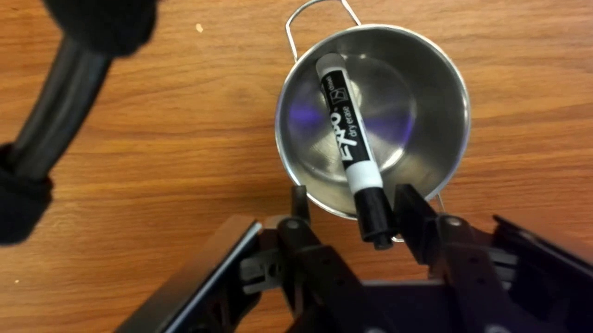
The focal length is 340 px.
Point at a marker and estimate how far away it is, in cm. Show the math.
Pixel: (363, 174)
Opposite edges: (340, 155), (369, 148)
Span in the image = √((369 - 340)² + (155 - 148)²) = 30 px
Actual span ≈ 1.6 cm
Depth = focal length × actual span / span in the image = 340 × 1.6 / 30 = 18.1 cm
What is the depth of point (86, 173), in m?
0.24
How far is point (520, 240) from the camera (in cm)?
11.4
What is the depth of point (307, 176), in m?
0.21
